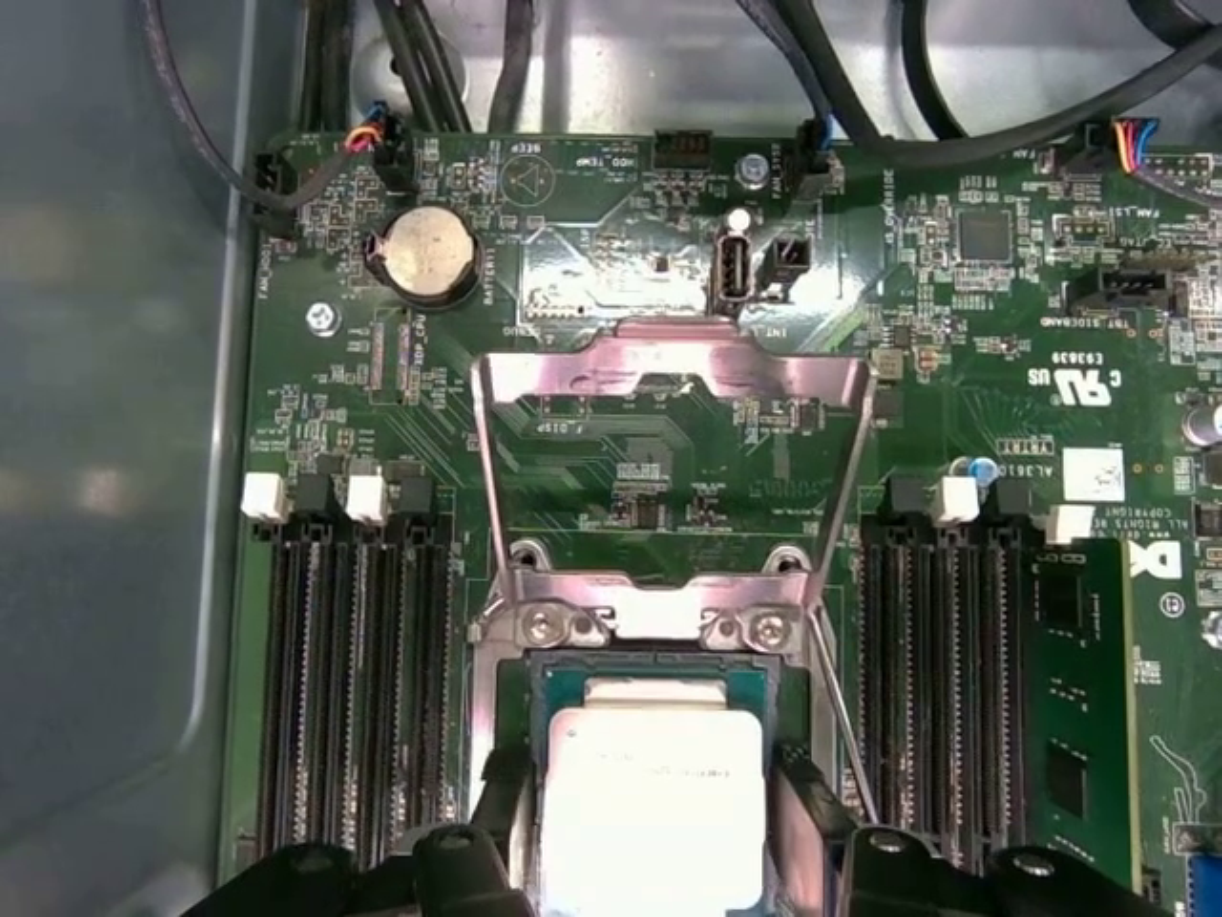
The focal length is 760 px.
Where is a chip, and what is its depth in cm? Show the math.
Position in the image: (986, 239)
Endpoints: (959, 236), (1011, 236)
Size in pixels = 1011 − 959 = 52 px
Actual size ≈ 1.1 cm
Distance = focal length × actual size ÷ size in pixels = 760 × 1.1 ÷ 52 = 16.1 cm
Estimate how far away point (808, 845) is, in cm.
12.1
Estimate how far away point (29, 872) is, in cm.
11.1
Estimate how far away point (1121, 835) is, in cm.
12.6
